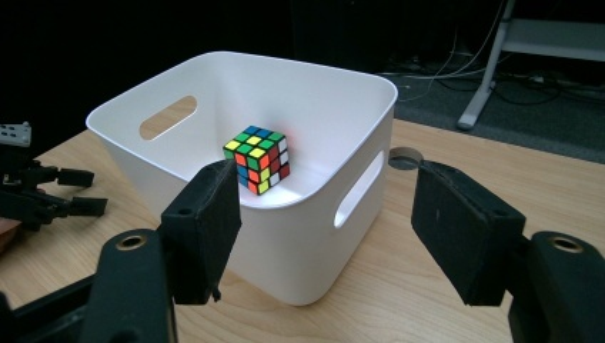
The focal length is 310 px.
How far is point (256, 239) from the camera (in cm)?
21.0
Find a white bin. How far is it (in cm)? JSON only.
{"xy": [321, 103], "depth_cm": 33.8}
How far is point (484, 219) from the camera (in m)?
0.070
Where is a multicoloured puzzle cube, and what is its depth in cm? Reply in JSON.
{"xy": [257, 147], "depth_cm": 36.6}
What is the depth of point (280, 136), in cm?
37.9
